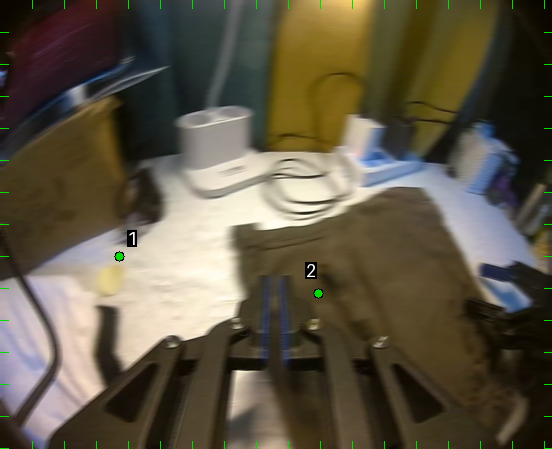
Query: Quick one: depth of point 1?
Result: 16.3 centimetres
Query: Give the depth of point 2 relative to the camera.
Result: 15.4 centimetres
